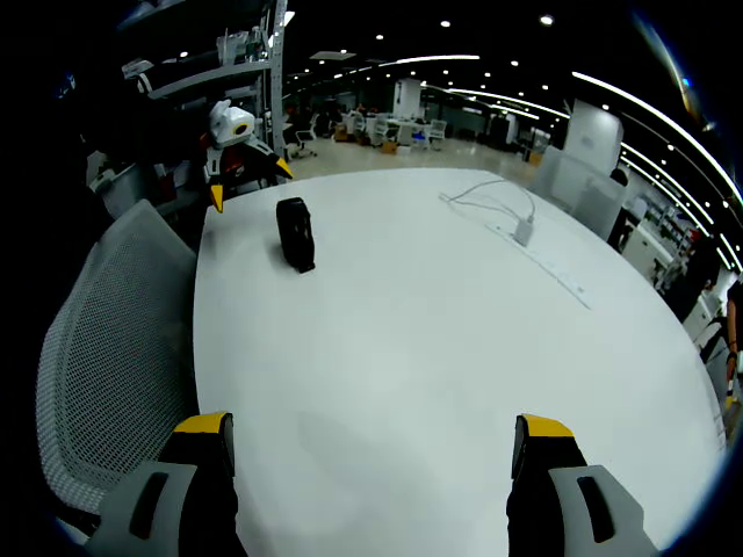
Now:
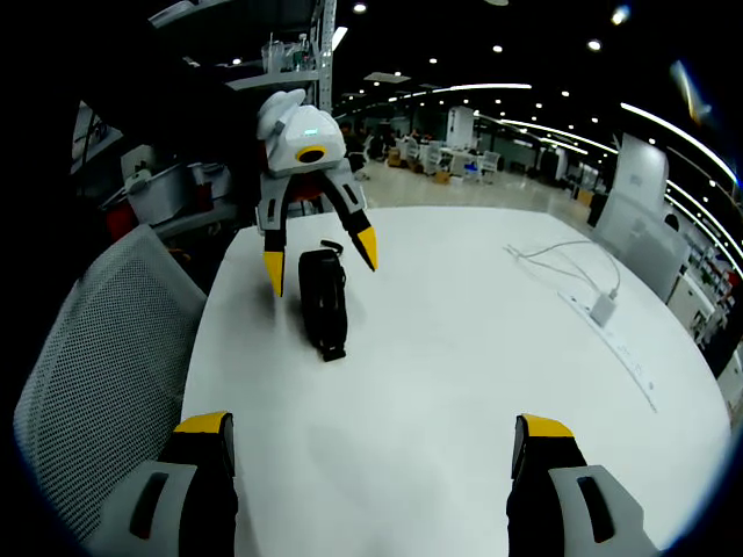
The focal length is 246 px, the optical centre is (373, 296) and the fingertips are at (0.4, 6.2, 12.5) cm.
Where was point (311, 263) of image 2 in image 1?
[285, 207]
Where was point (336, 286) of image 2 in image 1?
[305, 218]
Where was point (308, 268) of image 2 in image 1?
[283, 211]
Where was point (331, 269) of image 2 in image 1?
[300, 208]
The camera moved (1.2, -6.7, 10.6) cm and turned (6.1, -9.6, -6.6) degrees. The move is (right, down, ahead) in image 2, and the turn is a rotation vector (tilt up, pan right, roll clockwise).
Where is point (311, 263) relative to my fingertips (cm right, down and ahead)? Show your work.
Match in image 1: (285, 207)
Lens distortion: too large to triangulate
Depth ≈ 24.8 cm
Right of the camera ≈ -6.4 cm
Down from the camera ≈ -3.3 cm
From the fingertips = (right, down, depth) − fingertips = (-6.4, -3.3, 24.8) − (0.4, 6.2, 12.5) = (-6.8, -9.5, 12.3) cm
Between the fingers? no
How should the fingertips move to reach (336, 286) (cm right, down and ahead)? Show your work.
Match in image 1: (305, 218)
Lens distortion: too large to triangulate
Depth ≈ 24.6 cm
Right of the camera = (x − centre x) × depth ÷ focal length = (336 − 373) × 24.6 ÷ 246 = -3.7 cm
Down from the camera = (y − centre y) × depth ÷ focal length = (286 − 296) × 24.6 ÷ 246 = -1.0 cm
From the fingertips = (right, down, depth) − fingertips = (-3.7, -1.0, 24.6) − (0.4, 6.2, 12.5) = (-4.1, -7.2, 12.1) cm
Between the fingers? no
